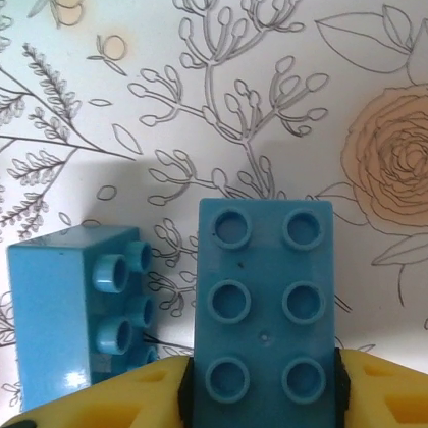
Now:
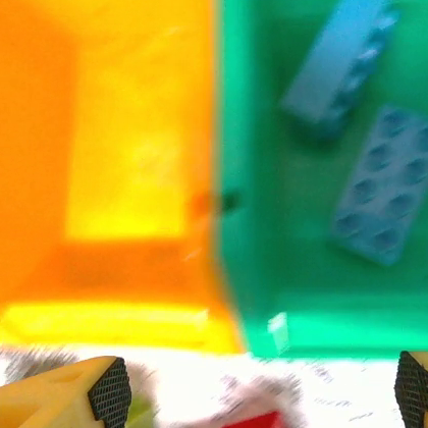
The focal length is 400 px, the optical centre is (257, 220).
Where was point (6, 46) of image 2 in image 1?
out of view
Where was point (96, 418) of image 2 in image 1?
on the gripper
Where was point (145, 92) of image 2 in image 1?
out of view
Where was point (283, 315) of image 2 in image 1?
out of view
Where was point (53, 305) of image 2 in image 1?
out of view
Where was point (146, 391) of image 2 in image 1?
out of view
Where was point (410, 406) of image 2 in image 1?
on the gripper
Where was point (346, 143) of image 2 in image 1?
out of view
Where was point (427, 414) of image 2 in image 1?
on the gripper
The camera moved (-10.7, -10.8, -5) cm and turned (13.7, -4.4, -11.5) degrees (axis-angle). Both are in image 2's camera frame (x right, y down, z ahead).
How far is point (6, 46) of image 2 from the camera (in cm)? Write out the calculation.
In image 1: out of view, so can't triangulate
Depth ≈ 17.7 cm
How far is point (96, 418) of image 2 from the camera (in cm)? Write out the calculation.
In image 1: it moves with the camera, so can't triangulate
Depth ≈ 7.7 cm
